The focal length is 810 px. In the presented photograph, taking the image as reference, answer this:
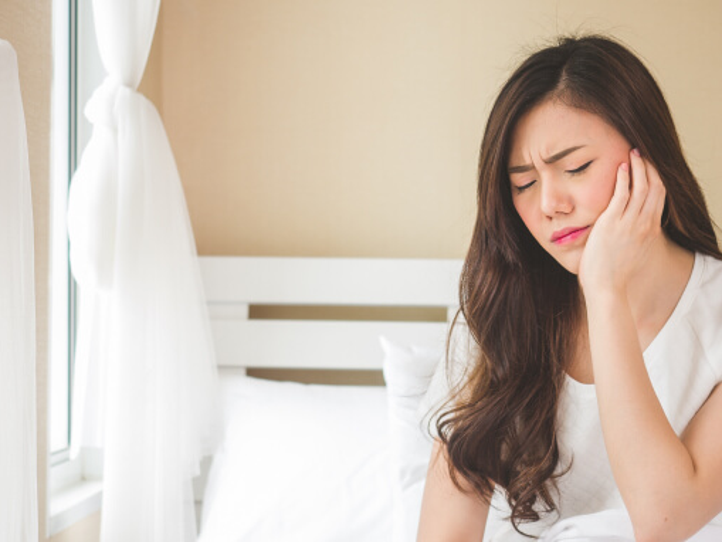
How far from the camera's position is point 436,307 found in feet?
7.52

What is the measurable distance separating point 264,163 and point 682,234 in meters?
1.38

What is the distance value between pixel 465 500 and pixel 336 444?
644 mm

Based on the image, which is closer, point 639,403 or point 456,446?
point 639,403

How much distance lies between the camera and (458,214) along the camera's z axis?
7.60ft

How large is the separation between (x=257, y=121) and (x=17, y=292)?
1.26 meters

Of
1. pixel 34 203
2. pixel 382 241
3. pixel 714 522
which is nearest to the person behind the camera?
pixel 714 522

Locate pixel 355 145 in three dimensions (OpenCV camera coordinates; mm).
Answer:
(-15, -364, 2357)

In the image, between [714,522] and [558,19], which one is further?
[558,19]

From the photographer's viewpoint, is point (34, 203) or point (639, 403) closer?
point (639, 403)

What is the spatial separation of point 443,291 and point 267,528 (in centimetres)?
79

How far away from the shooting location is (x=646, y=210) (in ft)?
3.80

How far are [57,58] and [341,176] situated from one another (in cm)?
80

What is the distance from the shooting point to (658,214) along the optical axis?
118 cm

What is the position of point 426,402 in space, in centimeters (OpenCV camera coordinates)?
(12, 24, 150)

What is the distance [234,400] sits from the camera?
6.90ft

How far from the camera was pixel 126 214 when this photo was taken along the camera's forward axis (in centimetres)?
172

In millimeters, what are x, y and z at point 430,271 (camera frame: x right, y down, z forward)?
(192, 2, 2229)

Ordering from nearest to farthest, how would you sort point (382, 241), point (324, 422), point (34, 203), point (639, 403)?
point (639, 403), point (34, 203), point (324, 422), point (382, 241)

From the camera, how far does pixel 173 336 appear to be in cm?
179

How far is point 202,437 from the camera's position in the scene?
2.02 meters

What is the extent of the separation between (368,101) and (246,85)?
360 millimetres

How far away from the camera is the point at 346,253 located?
236 cm
